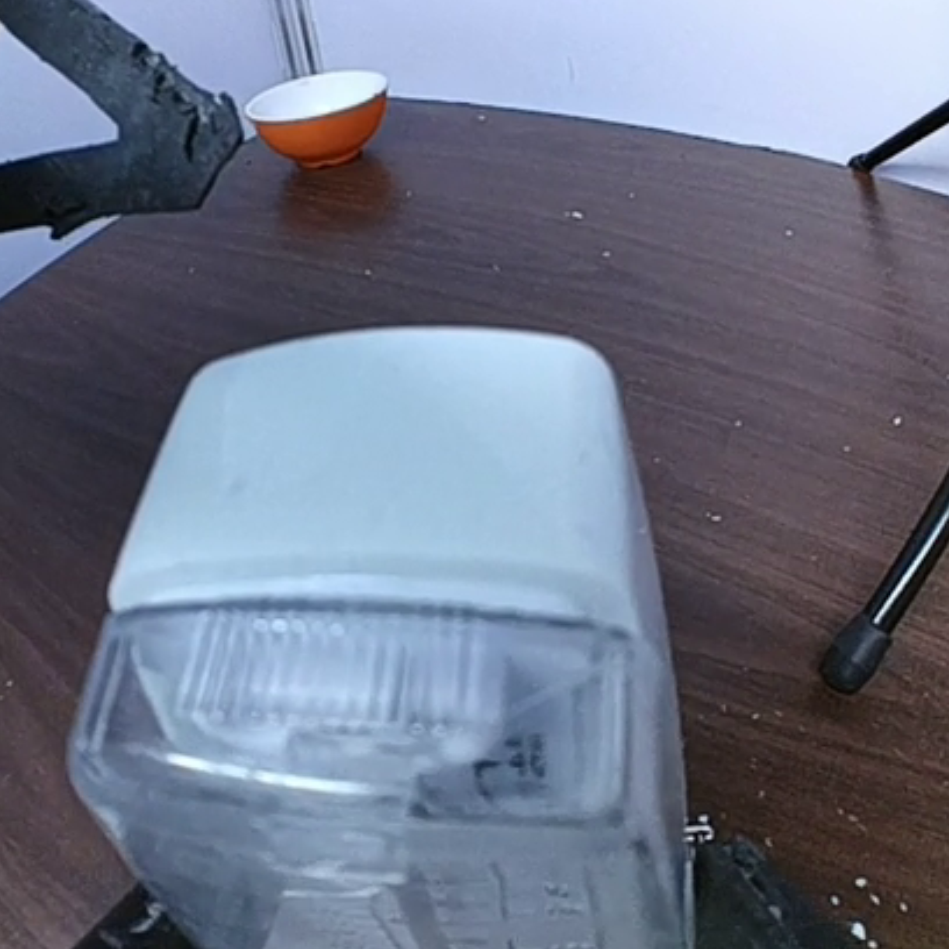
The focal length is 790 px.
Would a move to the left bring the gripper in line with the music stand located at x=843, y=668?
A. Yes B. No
B.
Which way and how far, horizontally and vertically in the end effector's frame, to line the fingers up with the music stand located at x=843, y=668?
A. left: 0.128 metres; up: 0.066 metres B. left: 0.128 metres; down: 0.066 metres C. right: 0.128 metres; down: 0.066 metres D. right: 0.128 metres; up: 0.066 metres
C.
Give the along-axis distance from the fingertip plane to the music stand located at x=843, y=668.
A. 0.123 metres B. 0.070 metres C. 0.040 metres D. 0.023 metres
A.
